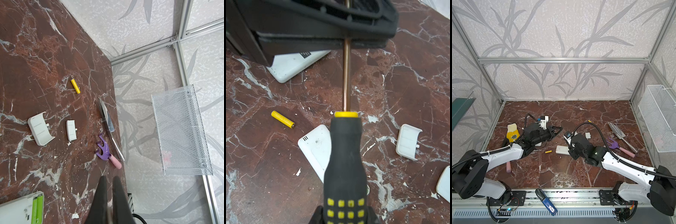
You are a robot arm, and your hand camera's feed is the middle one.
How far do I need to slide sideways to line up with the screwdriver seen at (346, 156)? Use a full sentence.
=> Seen from the wrist camera, the screwdriver seen at (346, 156) is offset from the fingertips by 3 millimetres right.
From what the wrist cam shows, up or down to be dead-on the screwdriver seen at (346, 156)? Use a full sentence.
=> For pointing at the screwdriver seen at (346, 156), the required shift in the wrist image is up.
